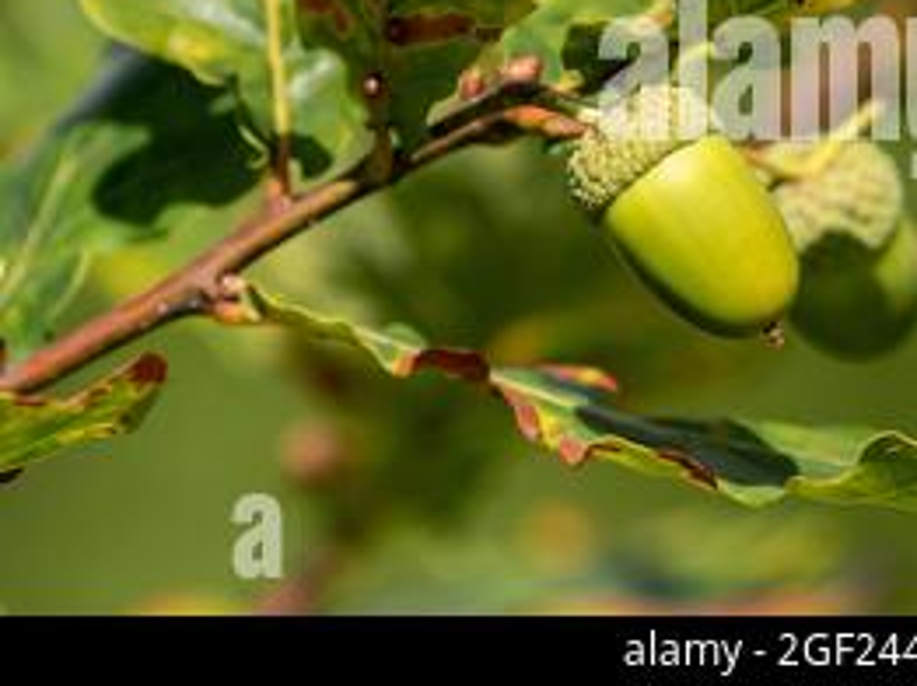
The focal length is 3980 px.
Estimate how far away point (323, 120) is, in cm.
41.1
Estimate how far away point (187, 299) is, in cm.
38.3
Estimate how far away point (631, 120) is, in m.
0.37
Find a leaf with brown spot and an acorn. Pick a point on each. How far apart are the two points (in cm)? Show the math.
Leaf with brown spot: at (722, 442), depth ≈ 39.0 cm
Acorn: at (687, 211), depth ≈ 37.3 cm
Gap across the image ≈ 2.3 cm
Depth gap = 39.0 − 37.3 = 1.7 cm
Total distance = √(gap across the image² + depth gap²) = √(2.3² + 1.7²) = 2.9 cm
